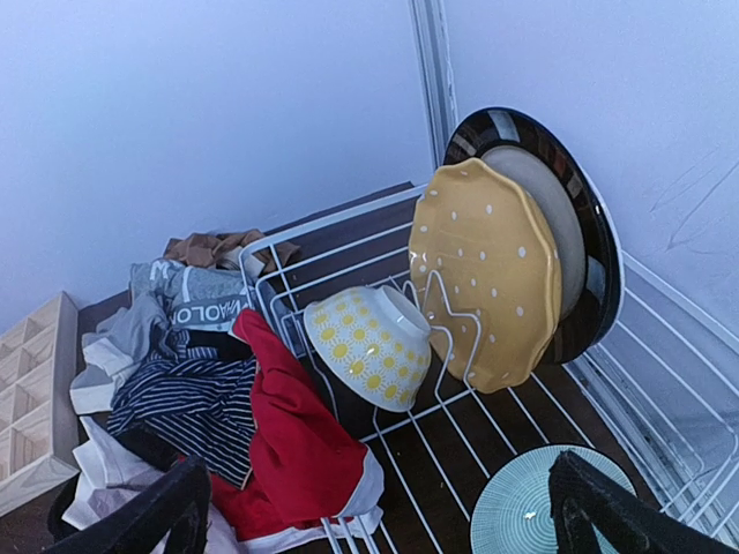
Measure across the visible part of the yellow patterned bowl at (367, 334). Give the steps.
True size: about 9.4 cm
Edge pixels: (332, 297), (420, 384)
Apparent size = sqrt((420 - 332)^2 + (384 - 297)^2) = 124 px
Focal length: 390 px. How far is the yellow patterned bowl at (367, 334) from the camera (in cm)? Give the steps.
Distance = focal length * true size / apparent size = 390 * 9.4 / 124 = 29.6 cm
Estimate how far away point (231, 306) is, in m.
0.414
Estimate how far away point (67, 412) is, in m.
0.372
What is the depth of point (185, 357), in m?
0.394
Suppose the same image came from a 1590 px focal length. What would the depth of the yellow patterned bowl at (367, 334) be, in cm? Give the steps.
Distance = focal length * true size / apparent size = 1590 * 9.4 / 124 = 120.5 cm
